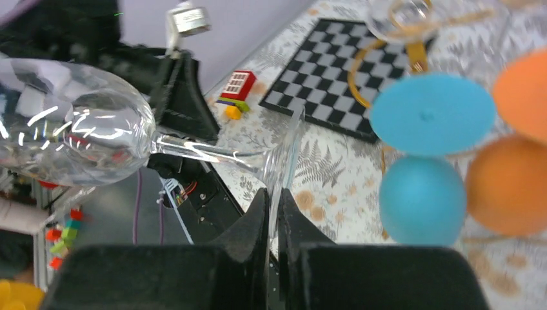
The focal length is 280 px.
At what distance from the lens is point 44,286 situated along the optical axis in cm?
73.6

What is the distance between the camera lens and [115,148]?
13.8 cm

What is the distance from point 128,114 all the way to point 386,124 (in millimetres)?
160

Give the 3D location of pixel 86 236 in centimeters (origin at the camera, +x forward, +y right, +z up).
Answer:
(77.4, -53.2, -22.0)

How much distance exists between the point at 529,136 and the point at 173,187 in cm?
70.7

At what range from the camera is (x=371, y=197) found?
51.4 cm

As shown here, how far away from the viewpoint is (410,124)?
7.37 inches

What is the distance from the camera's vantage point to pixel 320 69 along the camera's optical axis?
2.253 ft

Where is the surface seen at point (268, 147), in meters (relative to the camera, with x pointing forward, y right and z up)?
(0.666, -0.019, 0.025)

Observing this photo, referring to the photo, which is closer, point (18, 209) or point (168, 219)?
point (168, 219)

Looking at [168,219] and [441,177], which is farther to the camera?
[168,219]

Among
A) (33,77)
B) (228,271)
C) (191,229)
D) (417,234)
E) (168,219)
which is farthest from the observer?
(168,219)

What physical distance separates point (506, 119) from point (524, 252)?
350mm

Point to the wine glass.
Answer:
[77,123]

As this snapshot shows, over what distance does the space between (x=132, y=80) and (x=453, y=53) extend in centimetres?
61.6

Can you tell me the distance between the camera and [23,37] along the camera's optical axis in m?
0.311

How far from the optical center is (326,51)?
706mm

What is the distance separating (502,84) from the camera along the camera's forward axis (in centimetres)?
17.6
